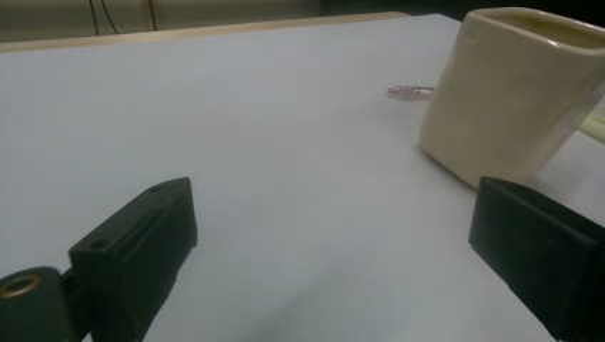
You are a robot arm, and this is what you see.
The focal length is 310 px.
Question: What's nearer the camera in this picture, pixel [340, 309] or pixel [356, 116]?
Answer: pixel [340, 309]

Question: Give the depth of the cup seen at [510, 91] relative to the camera.
Answer: about 18.4 centimeters

Question: Need depth of pixel [210, 197] from the camera.
Answer: about 20.2 centimeters

